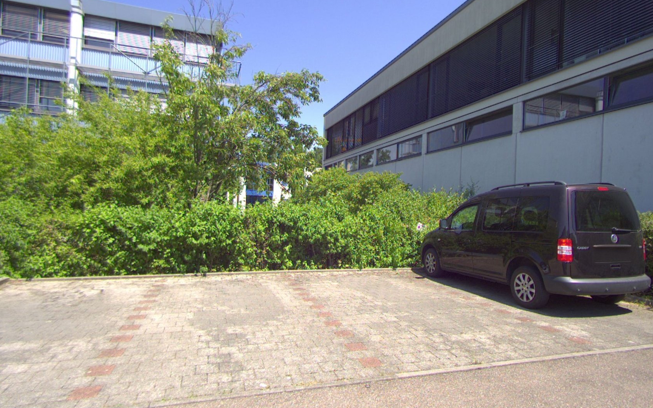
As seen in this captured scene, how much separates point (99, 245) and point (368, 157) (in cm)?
2049

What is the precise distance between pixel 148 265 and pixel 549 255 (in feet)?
23.5

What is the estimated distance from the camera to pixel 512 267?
6.06 metres

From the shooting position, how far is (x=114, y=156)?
31.2 ft

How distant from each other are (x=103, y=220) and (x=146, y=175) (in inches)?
55.0

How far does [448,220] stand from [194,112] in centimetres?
576

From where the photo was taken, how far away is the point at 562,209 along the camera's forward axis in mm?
5334

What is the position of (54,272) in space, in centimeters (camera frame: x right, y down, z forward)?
(-510, 123, 720)

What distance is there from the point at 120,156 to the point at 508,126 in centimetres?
1151

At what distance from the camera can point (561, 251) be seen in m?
5.29

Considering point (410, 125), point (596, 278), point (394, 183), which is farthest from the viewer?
point (410, 125)

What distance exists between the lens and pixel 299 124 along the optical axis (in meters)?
11.8

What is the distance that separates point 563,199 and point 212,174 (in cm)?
827

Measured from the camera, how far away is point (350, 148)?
2724cm

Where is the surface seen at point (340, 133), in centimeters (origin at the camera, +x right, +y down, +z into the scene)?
(114, -534, 3010)

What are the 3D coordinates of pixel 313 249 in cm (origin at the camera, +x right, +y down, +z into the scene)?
(-31, 105, 915)

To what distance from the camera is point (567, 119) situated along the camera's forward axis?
10488 mm

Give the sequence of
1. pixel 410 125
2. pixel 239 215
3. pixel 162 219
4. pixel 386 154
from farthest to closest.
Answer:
1. pixel 386 154
2. pixel 410 125
3. pixel 239 215
4. pixel 162 219

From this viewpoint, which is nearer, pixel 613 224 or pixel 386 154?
pixel 613 224

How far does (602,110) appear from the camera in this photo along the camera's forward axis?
377 inches

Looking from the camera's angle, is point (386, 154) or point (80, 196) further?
point (386, 154)

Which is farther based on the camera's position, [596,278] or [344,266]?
[344,266]

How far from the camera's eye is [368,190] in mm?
18122
